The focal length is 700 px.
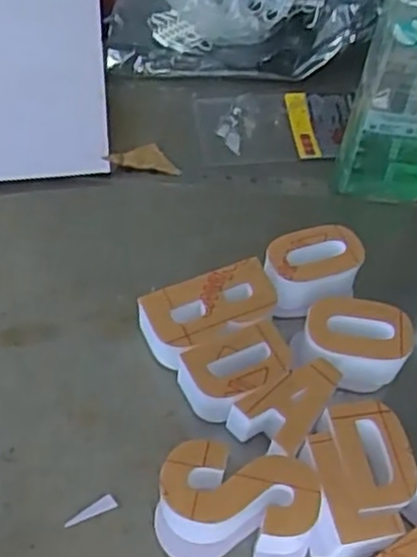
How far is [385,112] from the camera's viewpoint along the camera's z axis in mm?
634

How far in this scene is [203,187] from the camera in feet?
2.37

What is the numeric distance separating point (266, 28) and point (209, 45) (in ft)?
0.25

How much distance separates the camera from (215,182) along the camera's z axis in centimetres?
72.7

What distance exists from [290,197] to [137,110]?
214 mm

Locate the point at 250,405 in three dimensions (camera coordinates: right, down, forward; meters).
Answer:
(0.032, 0.098, 0.532)

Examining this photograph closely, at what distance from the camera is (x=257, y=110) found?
0.78 m

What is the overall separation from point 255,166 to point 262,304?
0.685ft

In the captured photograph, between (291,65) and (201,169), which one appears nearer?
(201,169)

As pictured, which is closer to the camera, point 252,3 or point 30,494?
point 30,494

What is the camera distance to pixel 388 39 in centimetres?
59.1

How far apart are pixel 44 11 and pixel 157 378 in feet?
1.64

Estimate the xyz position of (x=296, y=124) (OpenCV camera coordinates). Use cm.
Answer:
(9.2, -16.0, 76.6)

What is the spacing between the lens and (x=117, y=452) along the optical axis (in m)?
0.54

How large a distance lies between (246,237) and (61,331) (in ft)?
0.66

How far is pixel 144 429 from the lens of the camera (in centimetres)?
55.7

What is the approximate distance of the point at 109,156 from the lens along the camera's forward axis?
0.71 meters

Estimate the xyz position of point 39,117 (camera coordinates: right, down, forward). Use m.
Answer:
(-0.198, -0.186, 0.832)

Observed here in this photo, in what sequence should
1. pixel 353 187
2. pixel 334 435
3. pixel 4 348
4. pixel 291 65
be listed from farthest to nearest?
pixel 291 65 > pixel 353 187 > pixel 4 348 > pixel 334 435

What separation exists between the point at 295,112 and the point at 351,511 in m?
0.44

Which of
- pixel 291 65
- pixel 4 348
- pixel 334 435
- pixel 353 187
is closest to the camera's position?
pixel 334 435

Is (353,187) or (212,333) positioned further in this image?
(353,187)

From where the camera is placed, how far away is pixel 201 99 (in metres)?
0.80
